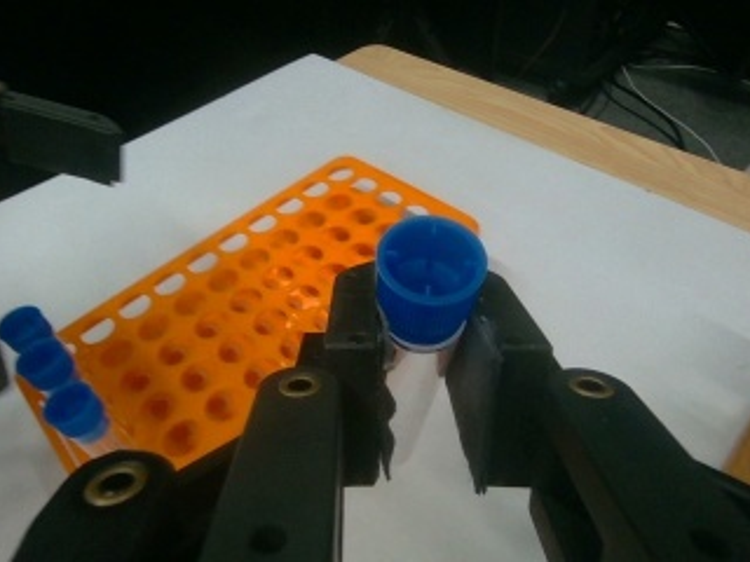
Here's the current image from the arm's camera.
Q: Find the true width of the blue cap.
A: approx. 0.014 meters
Q: In this picture, how far from the camera is the blue cap?
A: approx. 0.072 meters
